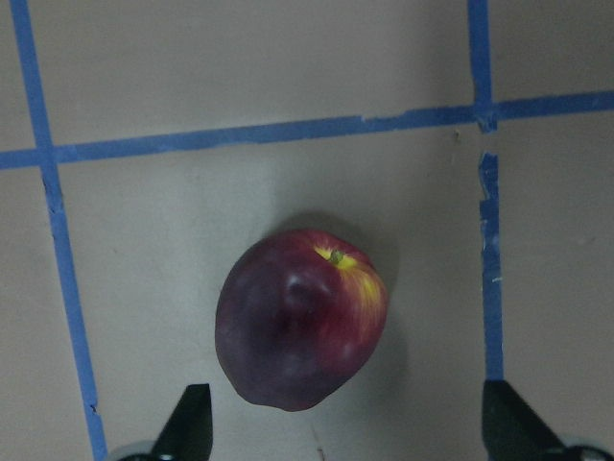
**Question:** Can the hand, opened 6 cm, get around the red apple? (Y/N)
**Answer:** N

